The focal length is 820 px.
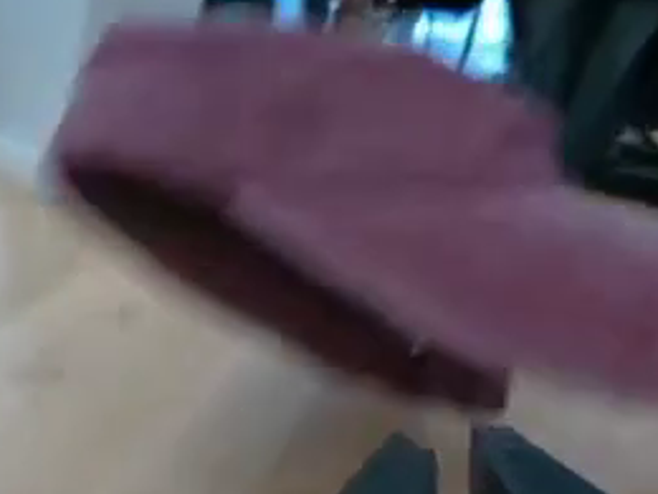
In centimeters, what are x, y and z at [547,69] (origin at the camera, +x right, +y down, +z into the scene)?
(6.4, -5.1, 23.9)

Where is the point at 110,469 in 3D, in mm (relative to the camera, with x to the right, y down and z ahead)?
(-76, 77, 282)

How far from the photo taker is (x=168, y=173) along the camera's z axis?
0.18m

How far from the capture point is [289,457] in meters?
0.29

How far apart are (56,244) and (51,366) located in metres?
0.11

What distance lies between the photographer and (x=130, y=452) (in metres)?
0.29

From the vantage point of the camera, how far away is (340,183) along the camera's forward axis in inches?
6.91

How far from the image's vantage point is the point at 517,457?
91 millimetres

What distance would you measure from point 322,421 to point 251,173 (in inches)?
6.31

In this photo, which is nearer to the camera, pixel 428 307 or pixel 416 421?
pixel 428 307

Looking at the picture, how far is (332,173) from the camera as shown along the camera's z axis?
176 mm

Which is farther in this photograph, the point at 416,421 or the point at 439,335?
the point at 416,421

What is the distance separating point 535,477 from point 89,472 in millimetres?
228

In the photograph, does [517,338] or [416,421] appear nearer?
[517,338]

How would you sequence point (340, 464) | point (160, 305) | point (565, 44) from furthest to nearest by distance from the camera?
point (160, 305), point (340, 464), point (565, 44)

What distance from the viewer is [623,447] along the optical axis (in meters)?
0.31

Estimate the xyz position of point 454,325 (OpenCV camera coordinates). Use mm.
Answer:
(25, 16, 163)

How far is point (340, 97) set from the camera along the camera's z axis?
0.18 meters

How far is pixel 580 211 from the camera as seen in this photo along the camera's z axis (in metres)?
0.17

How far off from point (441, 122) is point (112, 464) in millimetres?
178

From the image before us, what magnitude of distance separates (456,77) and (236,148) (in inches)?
1.99

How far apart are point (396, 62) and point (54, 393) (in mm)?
206

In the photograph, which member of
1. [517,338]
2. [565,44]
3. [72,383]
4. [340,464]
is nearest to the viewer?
[517,338]
